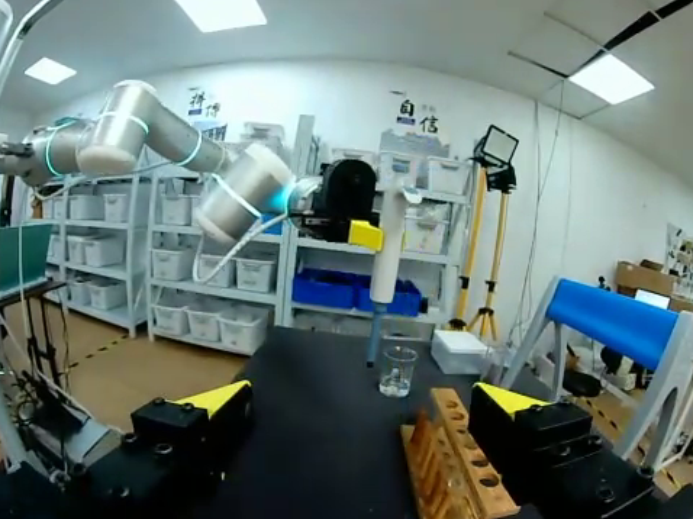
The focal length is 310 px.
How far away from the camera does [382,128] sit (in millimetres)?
2420

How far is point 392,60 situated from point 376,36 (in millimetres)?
363

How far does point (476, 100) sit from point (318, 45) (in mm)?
1483

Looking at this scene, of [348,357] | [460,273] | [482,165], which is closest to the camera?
[348,357]

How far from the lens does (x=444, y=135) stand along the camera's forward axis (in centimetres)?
239.9

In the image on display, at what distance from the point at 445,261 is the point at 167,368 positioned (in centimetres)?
207.0

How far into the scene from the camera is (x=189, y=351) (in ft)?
6.914

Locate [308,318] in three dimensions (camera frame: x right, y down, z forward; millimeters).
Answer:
(-303, 455, 2355)

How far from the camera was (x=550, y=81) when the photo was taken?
74.74 inches

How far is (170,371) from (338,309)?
4.166 ft

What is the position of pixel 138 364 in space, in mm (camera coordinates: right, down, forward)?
(-1517, 720, 1740)

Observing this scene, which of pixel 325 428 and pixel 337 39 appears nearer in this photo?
pixel 325 428

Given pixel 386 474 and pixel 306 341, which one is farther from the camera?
pixel 306 341

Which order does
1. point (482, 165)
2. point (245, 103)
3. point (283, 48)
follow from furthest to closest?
1. point (245, 103)
2. point (283, 48)
3. point (482, 165)

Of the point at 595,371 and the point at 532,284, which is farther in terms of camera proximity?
the point at 532,284

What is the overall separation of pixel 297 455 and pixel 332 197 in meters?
0.344

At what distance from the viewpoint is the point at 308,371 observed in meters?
0.599

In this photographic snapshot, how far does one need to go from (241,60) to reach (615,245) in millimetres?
4308

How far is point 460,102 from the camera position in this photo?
93.00 inches

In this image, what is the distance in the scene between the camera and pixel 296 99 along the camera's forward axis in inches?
95.79

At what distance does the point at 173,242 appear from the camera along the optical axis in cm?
253.0

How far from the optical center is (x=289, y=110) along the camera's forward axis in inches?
96.24

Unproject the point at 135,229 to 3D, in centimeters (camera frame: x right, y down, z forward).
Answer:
(-176.0, -27.6, 210.7)
